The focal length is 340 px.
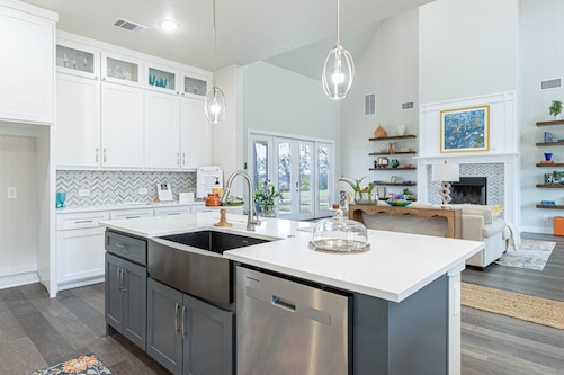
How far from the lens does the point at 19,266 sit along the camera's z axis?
381 cm

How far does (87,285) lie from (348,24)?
4.13 meters

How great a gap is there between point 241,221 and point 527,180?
7025mm

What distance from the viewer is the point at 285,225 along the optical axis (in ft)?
8.05

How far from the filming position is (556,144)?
6785 millimetres

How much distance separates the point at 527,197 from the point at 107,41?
813 centimetres

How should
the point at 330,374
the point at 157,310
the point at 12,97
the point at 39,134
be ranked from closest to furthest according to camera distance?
the point at 330,374 → the point at 157,310 → the point at 12,97 → the point at 39,134

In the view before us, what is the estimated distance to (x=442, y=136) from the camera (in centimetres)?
791

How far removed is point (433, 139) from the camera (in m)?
8.08

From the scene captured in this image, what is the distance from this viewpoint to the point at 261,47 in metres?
4.40

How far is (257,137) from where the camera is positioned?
7.51 m

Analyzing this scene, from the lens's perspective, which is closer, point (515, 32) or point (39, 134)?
point (39, 134)

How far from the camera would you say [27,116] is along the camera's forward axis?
10.7 feet

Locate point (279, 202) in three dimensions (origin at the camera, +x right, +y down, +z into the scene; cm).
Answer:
(-6, 35, 821)

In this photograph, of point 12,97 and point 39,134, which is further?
point 39,134

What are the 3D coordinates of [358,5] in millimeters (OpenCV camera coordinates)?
(741, -1772, 3299)

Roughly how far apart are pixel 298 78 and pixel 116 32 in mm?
5411

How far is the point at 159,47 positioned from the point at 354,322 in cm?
423

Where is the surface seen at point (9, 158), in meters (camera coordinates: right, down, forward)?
(-3.05, -0.33, 3.74)

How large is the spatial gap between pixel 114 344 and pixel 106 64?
323 cm

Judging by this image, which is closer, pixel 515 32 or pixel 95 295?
pixel 95 295

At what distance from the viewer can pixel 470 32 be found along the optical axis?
25.1 ft

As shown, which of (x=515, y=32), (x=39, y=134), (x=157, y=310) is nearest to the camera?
(x=157, y=310)
